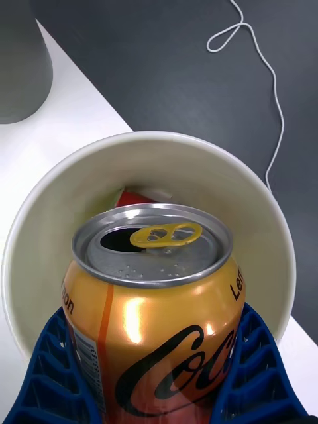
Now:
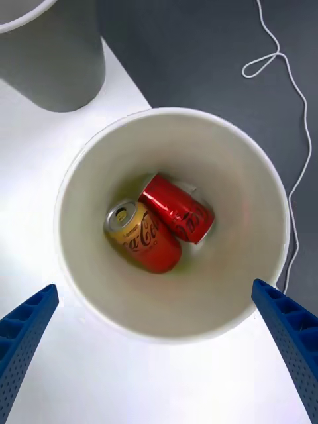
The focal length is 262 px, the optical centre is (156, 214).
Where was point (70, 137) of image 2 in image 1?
[21, 153]
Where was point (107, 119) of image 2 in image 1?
[63, 127]
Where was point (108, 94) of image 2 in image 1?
[60, 96]
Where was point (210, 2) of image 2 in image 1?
out of view
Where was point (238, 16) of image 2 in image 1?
out of view
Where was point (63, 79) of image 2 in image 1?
out of view
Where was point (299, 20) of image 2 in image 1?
out of view
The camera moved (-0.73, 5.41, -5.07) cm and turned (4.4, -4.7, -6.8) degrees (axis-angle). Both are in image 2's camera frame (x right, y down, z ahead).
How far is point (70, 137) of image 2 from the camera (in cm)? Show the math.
In image 1: (21, 153)
Lens distortion: small
With the camera's turn undone = (21, 153) rotated by (-4.4, 4.7, 6.8) degrees = (56, 162)
Shift in y = 162 - 137 = 25 px
Pixels from centre = 162 - 214 = -52 px
Depth = (focal length * move down - pixels from centre * move ahead) / shift = (262 * 5.41 - (-52) * (-5.07)) / 25 = (1417.42 - 263.64) / 25 = 1153.78 / 25 = 46.2 cm
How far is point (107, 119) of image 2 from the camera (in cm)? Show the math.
In image 1: (63, 127)
Lens distortion: small
With the camera's turn undone = (63, 127) rotated by (-4.4, 4.7, 6.8) degrees = (98, 142)
Shift in y = 142 - 119 = 23 px
Pixels from centre = 142 - 214 = -72 px
Depth = (focal length * move down - pixels from centre * move ahead) / shift = (262 * 5.41 - (-72) * (-5.07)) / 23 = (1417.42 - 365.04) / 23 = 1052.38 / 23 = 45.8 cm
